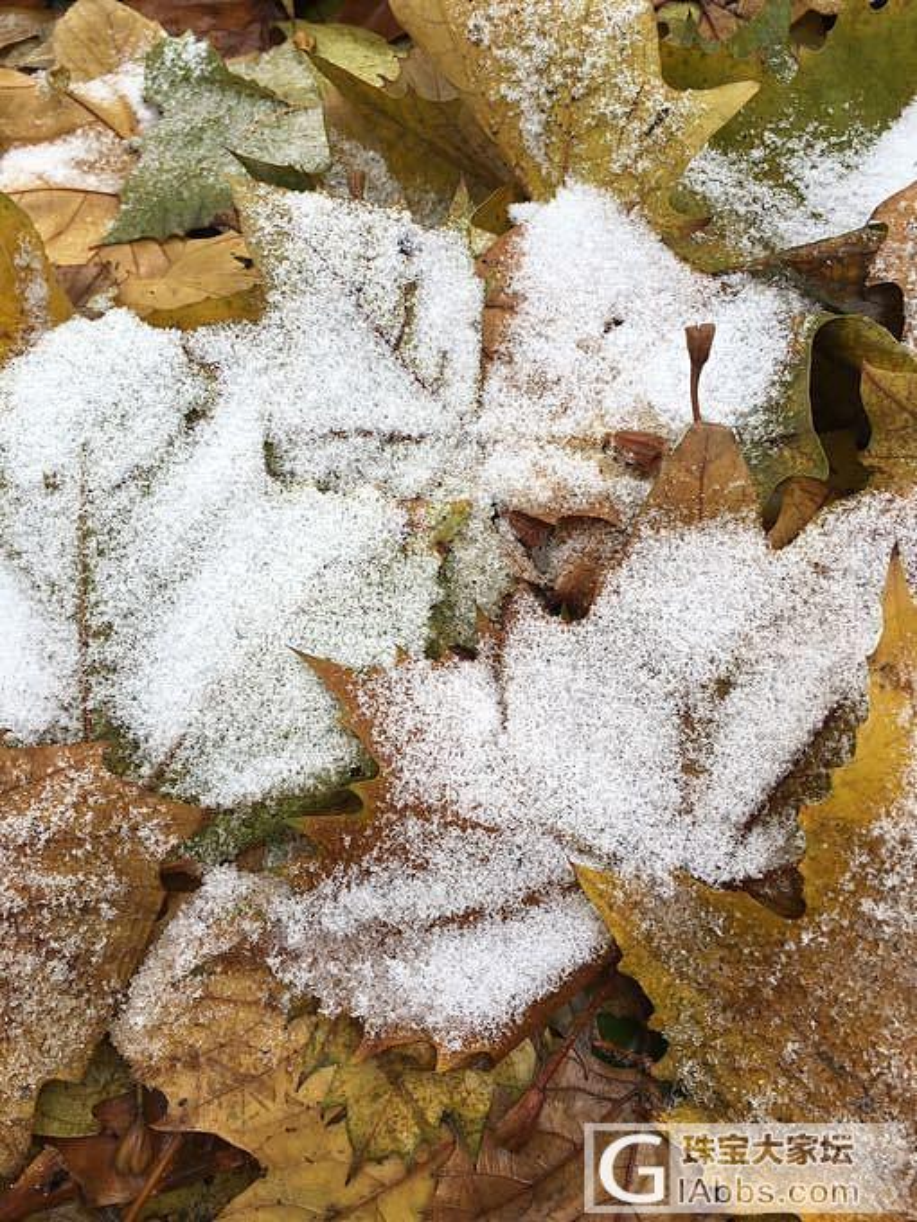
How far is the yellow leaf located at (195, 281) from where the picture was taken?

36.3 cm.

